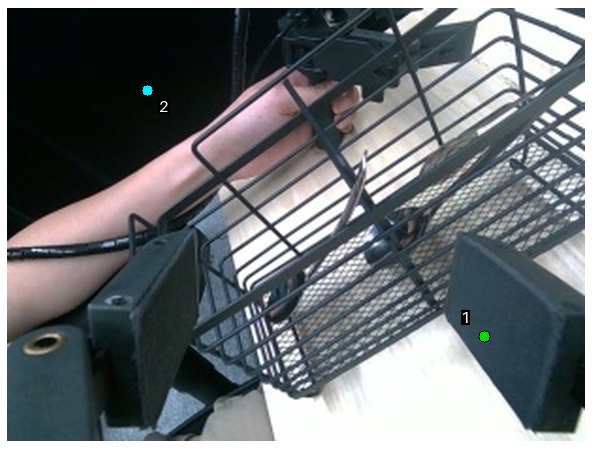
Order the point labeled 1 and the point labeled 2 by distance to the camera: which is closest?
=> the point labeled 1
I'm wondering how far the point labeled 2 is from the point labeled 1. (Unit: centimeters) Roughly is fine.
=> roughly 113 cm
